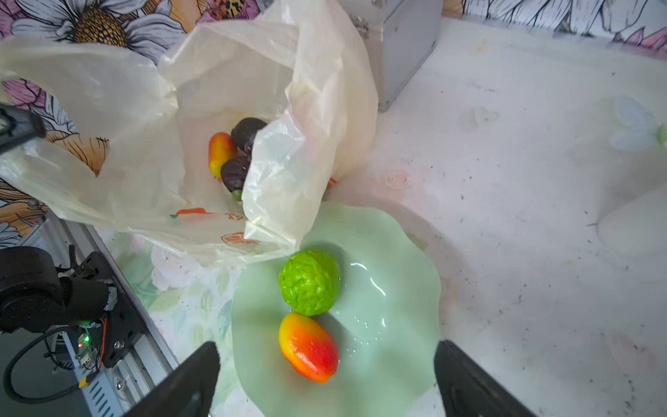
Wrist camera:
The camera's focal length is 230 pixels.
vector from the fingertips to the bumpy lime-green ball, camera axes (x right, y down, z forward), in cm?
(-1.8, 0.8, 15.7)
